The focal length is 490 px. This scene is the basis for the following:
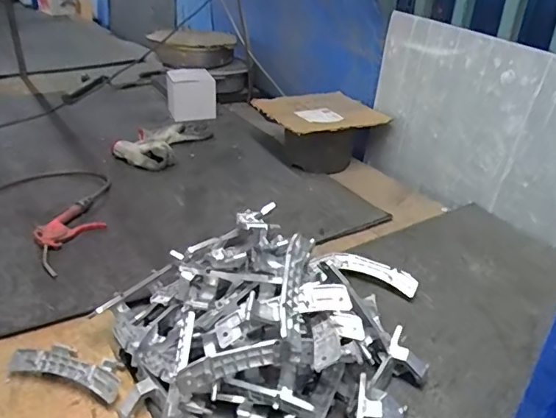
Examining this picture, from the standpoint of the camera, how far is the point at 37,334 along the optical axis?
71.0 centimetres

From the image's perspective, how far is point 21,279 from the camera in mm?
810

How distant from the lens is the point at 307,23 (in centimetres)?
138.6

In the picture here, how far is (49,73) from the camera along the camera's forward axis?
2047mm

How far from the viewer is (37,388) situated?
24.87 inches

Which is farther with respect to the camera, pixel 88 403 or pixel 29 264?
pixel 29 264

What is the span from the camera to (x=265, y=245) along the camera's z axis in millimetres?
639

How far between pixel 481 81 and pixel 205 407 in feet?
2.681

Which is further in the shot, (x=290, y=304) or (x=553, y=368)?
(x=290, y=304)

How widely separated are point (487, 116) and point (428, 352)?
539 millimetres

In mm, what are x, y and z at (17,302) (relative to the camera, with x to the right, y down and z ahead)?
(-408, 147, 764)

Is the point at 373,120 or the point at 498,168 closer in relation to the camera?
the point at 498,168

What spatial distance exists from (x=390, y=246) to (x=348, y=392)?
14.48 inches

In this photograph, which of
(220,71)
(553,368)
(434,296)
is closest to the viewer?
(553,368)

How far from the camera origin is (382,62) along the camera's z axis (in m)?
1.174

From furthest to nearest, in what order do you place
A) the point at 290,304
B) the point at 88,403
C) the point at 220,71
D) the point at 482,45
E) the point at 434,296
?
the point at 220,71
the point at 482,45
the point at 434,296
the point at 88,403
the point at 290,304

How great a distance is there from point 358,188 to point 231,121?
516 mm

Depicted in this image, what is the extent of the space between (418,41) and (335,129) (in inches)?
10.30

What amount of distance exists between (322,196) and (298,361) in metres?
0.609

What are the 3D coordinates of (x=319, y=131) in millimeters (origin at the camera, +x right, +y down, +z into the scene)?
(93, -174, 1093)

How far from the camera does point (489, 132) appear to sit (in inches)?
39.77

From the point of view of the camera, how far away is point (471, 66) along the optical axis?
100.2 centimetres

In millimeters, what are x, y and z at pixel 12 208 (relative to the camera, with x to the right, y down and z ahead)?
(-536, -1, 987)
